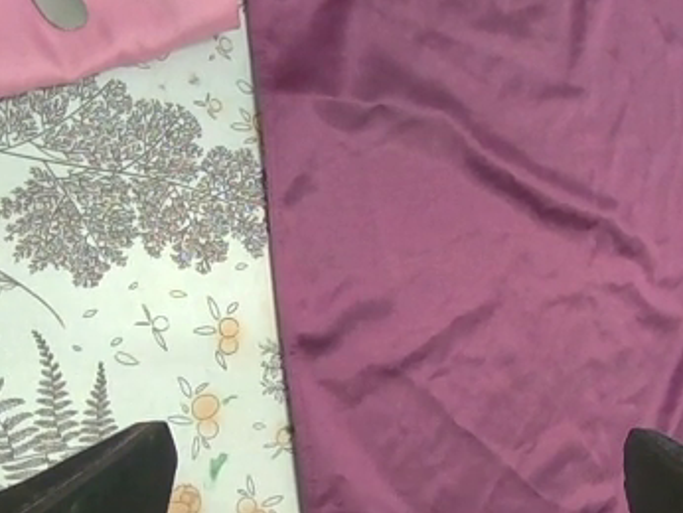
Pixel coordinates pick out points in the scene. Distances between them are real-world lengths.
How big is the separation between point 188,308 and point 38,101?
3.93 inches

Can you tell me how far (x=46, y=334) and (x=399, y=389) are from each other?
0.18 meters

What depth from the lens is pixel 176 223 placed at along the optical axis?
0.34 metres

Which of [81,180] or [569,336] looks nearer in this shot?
[81,180]

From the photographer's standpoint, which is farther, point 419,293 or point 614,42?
point 614,42

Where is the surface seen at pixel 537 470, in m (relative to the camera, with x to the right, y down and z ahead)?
(0.121, 0.131, 0.459)

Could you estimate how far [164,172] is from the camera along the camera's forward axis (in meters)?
0.34

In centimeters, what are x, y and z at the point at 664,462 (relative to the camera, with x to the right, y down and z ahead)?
(5.4, 3.4, 12.2)

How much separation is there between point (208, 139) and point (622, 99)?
12.14 inches

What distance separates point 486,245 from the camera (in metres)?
0.45

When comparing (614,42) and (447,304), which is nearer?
(447,304)

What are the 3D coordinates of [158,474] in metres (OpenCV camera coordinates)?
(-0.034, 0.041, 0.143)

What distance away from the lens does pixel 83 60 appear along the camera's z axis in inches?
12.67

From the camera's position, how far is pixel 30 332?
30.6cm

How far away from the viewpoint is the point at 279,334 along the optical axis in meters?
0.37

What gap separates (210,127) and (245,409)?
0.13 m

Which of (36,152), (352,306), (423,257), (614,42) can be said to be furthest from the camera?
(614,42)

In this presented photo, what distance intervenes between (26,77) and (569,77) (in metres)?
0.33

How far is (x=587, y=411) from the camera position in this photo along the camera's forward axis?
1.603 ft

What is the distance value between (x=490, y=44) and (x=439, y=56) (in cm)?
4.2

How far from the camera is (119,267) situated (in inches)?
12.90

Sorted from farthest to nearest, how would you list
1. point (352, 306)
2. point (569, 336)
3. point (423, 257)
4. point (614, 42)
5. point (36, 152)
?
1. point (614, 42)
2. point (569, 336)
3. point (423, 257)
4. point (352, 306)
5. point (36, 152)

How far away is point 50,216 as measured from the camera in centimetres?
31.5
